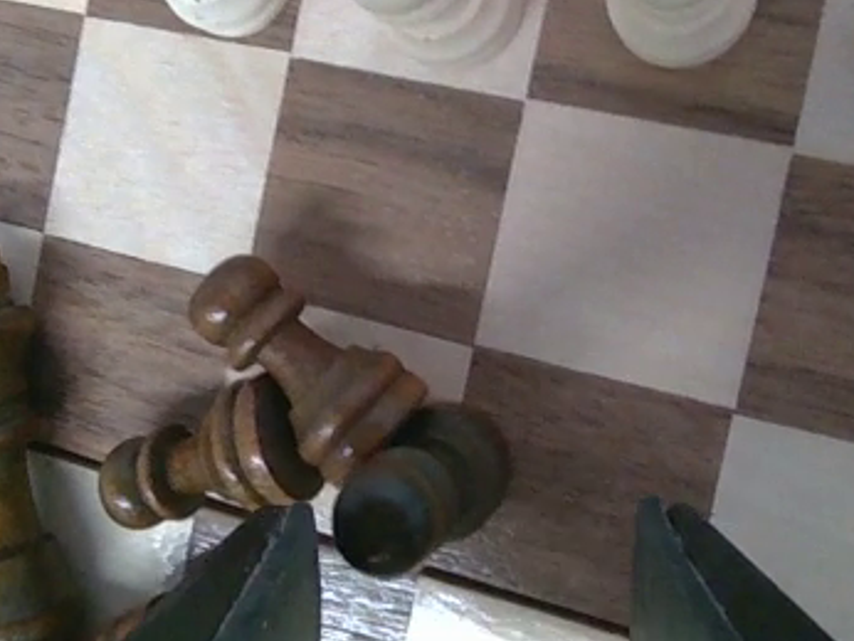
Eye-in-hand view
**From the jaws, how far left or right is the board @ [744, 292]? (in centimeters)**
right: 3

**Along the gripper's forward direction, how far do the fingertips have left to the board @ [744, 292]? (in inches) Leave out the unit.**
1

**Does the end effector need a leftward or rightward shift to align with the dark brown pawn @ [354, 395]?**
left

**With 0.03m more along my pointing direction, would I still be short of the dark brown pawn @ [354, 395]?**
no

